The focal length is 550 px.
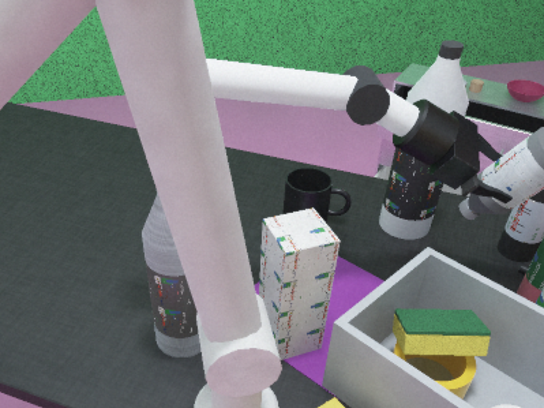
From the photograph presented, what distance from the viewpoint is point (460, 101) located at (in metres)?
0.830

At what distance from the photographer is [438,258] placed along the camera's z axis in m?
0.727

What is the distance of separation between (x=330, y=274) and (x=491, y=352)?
254mm

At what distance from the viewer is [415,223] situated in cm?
93.7

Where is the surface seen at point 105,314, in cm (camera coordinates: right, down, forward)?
(-24.3, 16.0, 77.5)

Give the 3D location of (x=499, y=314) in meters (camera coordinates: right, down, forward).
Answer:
(0.285, 0.140, 0.693)

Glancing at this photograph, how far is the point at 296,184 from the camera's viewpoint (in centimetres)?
99.6

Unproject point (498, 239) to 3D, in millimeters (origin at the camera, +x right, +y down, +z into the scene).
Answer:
(389, 64, 969)

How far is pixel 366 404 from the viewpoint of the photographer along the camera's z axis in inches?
25.23

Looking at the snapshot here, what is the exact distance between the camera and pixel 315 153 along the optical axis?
2708mm

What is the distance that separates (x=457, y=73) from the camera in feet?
2.700

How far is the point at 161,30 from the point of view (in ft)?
1.110

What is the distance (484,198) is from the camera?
29.91 inches
